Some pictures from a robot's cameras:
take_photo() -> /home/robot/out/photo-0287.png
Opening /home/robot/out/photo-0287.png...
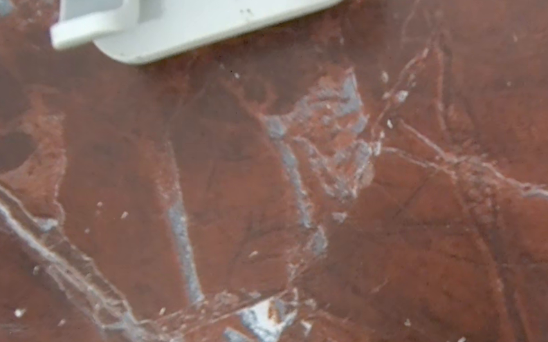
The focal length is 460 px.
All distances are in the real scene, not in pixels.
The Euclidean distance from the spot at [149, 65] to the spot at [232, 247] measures 46 mm.
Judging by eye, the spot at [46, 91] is 137 mm from the camera.
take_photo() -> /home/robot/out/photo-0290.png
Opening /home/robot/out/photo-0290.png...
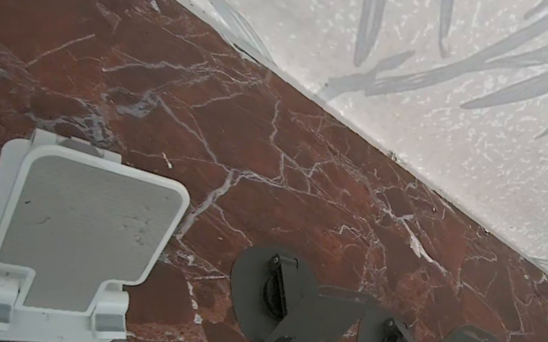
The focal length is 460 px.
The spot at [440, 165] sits 606 mm from the camera.
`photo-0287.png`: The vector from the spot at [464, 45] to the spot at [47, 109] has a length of 103 mm.
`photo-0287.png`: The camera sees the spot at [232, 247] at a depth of 113 mm.
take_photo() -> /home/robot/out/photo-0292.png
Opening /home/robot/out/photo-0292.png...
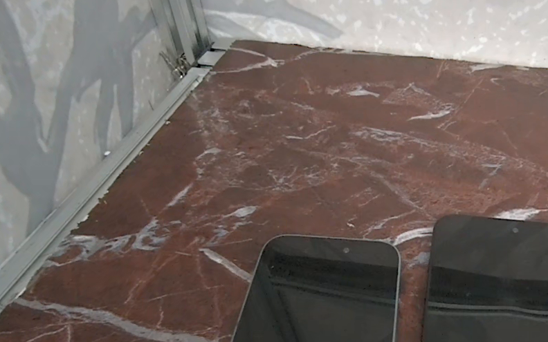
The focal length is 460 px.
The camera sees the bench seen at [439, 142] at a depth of 303 mm.
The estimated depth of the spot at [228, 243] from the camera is 263 mm.
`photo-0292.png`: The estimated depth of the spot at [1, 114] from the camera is 354 mm.
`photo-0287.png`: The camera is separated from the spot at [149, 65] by 127 mm.
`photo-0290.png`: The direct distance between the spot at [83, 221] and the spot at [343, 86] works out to 368 mm.
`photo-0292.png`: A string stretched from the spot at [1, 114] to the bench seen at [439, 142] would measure 282 mm.
